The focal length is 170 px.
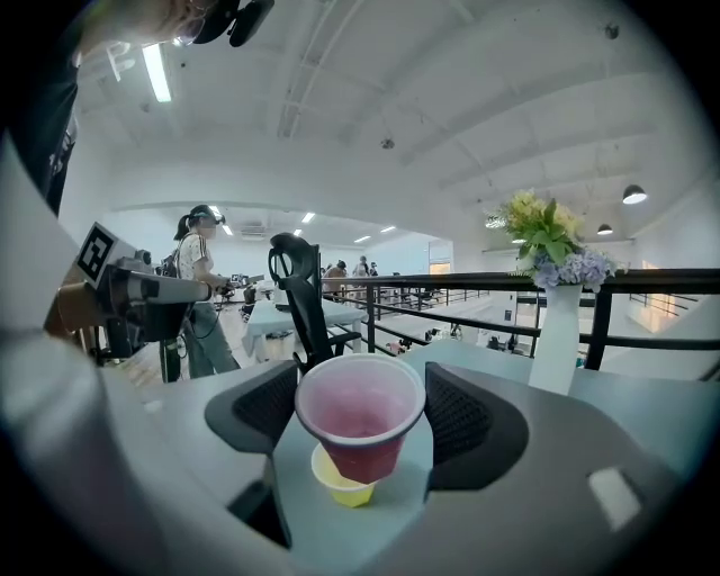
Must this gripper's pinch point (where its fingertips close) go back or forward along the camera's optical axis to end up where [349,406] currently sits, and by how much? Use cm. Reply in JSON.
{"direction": "back", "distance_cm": 2.0}

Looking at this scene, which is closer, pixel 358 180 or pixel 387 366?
pixel 387 366

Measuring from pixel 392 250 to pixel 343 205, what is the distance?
8.968ft

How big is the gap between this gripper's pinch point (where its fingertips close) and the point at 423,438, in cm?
25.1

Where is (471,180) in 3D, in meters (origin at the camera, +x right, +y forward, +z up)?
(2.784, 3.476, 2.609)

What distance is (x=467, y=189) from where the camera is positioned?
3.795 metres

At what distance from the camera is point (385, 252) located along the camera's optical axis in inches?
208.63

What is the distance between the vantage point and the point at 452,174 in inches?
139.03

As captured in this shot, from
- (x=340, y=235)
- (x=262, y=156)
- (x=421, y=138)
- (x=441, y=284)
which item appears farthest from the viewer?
(x=340, y=235)

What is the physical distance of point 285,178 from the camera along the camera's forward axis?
2.351 metres

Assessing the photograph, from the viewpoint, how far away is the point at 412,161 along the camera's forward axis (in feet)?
10.602

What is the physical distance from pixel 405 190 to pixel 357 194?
1.273 metres

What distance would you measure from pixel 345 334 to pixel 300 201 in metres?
2.399

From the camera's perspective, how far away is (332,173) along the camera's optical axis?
271.2cm

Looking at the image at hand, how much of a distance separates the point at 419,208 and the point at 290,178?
9.584 ft

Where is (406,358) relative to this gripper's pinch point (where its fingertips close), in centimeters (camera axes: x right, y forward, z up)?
(15.3, 40.9, -18.8)

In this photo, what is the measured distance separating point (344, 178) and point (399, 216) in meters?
1.458

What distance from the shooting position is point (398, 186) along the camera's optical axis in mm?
3421

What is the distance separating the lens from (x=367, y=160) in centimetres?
295.6

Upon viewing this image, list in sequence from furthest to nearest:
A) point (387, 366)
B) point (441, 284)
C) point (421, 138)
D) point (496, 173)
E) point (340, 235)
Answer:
point (340, 235) → point (496, 173) → point (421, 138) → point (441, 284) → point (387, 366)

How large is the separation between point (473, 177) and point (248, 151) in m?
4.698

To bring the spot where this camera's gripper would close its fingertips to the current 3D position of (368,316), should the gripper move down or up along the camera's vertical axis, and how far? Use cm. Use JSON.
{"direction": "down", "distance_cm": 21.0}

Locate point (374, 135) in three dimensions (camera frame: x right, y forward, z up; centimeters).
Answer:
(22.3, 248.6, 266.0)

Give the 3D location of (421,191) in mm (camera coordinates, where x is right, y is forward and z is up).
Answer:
(1458, 3751, 2250)

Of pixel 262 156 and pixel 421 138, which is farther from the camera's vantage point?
pixel 421 138

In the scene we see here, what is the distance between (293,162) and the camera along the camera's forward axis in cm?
235.7

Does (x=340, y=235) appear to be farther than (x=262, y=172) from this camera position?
Yes
